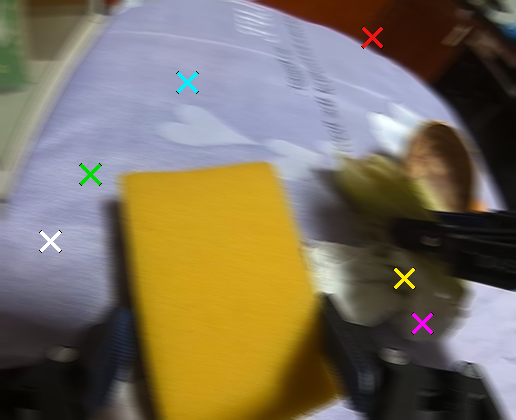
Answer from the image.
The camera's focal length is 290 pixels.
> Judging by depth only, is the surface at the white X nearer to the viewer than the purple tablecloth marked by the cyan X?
yes
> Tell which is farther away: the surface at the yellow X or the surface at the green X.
surface at the yellow X
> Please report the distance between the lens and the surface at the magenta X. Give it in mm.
150
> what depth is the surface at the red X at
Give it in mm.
1180
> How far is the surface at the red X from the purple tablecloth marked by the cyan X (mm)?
1400
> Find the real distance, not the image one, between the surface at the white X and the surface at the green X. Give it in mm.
42
